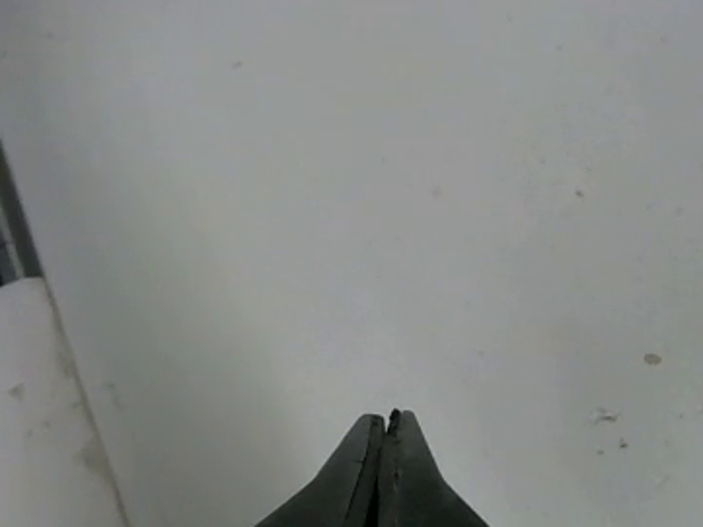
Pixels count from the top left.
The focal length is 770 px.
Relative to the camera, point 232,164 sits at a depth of 34 cm.
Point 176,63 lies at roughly 37 cm from the camera.
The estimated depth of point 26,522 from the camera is 30 cm.
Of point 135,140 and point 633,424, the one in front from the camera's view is point 633,424.
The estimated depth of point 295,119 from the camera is 34 cm.
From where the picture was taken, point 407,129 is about 32 cm away.
